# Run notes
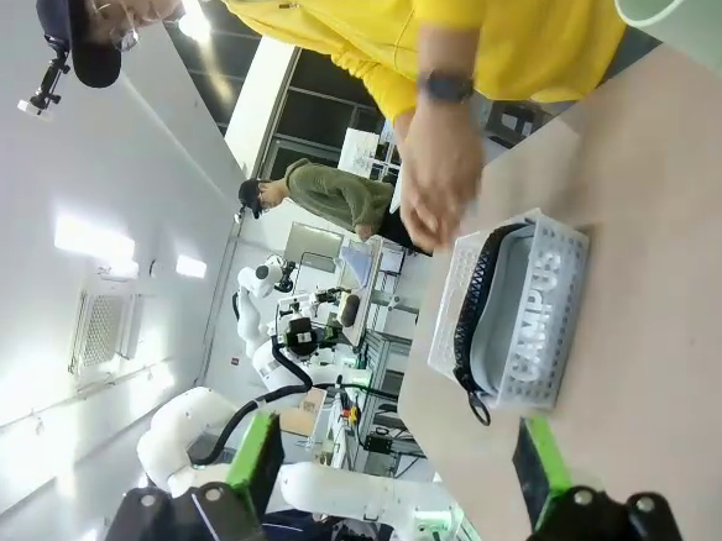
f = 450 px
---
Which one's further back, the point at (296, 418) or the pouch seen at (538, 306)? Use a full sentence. Of the pair the point at (296, 418) and the pouch seen at (538, 306), the one farther out is the point at (296, 418).
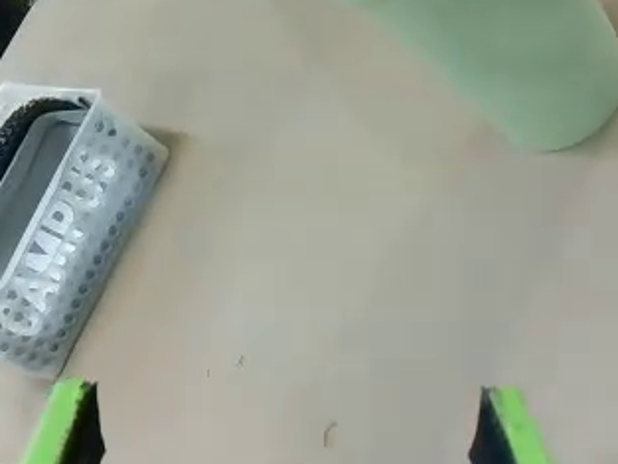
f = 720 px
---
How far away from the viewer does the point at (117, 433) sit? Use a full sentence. The photo places the point at (117, 433) at a depth of 0.41 m.
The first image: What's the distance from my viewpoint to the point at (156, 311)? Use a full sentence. In camera coordinates, the point at (156, 311) has a depth of 3.72 m.
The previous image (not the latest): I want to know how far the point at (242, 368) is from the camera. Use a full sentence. From where the picture was taken, the point at (242, 368) is about 5.66 m away.
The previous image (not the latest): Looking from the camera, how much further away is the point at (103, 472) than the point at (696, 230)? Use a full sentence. The camera's distance to the point at (103, 472) is greater than its distance to the point at (696, 230) by 2.58 m.
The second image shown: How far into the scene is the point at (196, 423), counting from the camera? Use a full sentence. The range from the camera to the point at (196, 423) is 0.37 m.
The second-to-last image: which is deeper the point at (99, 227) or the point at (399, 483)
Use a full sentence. Looking at the point at (99, 227) and the point at (399, 483), the one further back is the point at (99, 227).
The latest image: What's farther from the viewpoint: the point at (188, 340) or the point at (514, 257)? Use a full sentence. Of the point at (188, 340) and the point at (514, 257), the one farther from the camera is the point at (188, 340).
